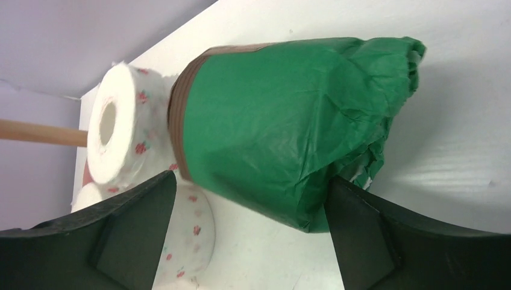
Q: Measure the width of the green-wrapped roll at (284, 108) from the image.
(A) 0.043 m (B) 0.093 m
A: B
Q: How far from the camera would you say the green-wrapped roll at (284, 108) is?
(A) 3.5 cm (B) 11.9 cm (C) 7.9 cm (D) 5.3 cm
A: B
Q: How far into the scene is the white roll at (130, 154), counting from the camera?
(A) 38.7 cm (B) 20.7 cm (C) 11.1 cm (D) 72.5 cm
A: B
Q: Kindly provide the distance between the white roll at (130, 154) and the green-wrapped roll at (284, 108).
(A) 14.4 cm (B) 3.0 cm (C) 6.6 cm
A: A
